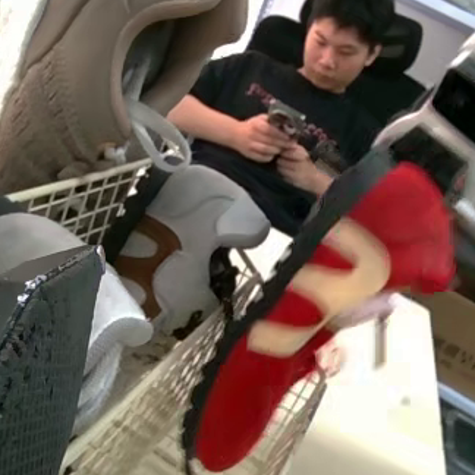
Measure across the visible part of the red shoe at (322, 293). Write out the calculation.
True size ≈ 14.5 cm
Edges: (192, 403), (441, 193)
Size in pixels = √((441 − 192)² + (403 − 193)²) = 326 px
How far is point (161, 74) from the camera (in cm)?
27.5
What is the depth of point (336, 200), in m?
0.240
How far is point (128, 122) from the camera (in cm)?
24.6
